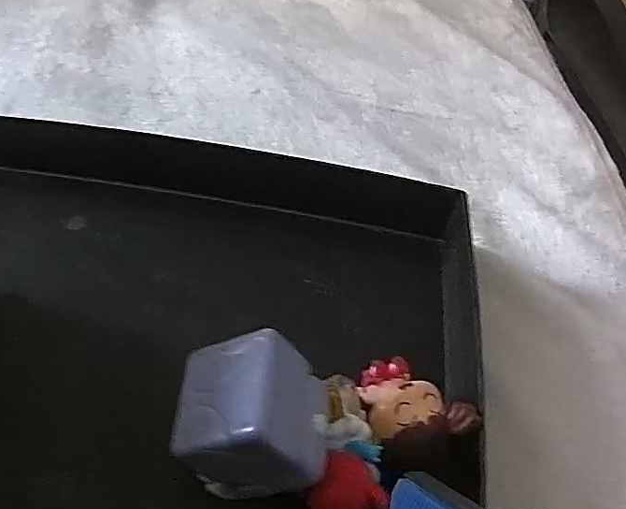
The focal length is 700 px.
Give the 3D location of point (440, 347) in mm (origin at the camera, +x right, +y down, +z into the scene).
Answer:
(59, 41, 316)

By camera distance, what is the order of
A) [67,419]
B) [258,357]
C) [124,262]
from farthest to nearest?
1. [124,262]
2. [67,419]
3. [258,357]

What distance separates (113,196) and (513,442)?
22.6 centimetres

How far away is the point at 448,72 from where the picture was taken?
48.8 cm

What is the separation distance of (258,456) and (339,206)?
16.4cm

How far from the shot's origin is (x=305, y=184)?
345mm

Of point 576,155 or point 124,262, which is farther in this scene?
point 576,155

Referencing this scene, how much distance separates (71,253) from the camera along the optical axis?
1.033 feet

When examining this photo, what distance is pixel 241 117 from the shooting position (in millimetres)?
421

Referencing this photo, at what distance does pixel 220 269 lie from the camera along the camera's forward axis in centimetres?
32.3

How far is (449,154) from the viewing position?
0.423m

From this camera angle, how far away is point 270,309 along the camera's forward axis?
31.3 centimetres

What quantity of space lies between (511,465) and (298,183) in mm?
167

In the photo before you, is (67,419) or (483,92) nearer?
(67,419)

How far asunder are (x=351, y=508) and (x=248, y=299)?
0.377 feet

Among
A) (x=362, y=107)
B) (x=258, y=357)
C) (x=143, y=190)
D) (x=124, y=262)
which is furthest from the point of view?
(x=362, y=107)

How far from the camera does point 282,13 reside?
0.524 m

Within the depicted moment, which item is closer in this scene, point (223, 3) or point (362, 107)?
point (362, 107)

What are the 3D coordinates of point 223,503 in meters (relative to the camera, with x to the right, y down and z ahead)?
(-0.031, 0.092, 0.246)

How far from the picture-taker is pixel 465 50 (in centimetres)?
51.3

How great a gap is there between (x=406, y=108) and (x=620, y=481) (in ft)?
0.885

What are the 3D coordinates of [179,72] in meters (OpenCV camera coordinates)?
(-0.086, -0.123, 0.452)

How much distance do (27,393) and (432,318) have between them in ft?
0.609
